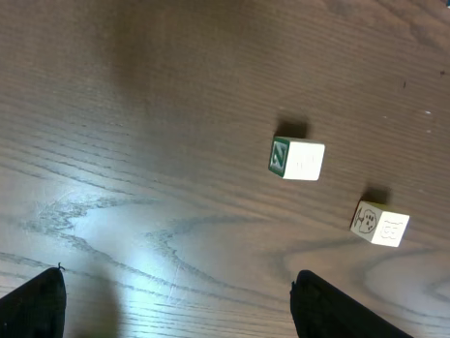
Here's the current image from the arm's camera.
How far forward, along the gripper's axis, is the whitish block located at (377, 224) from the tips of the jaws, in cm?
15.2 cm
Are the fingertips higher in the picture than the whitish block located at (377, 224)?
No
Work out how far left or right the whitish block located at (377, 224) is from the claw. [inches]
Right: 6.7 in
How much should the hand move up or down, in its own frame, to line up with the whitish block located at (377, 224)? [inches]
Down: 3.3 in
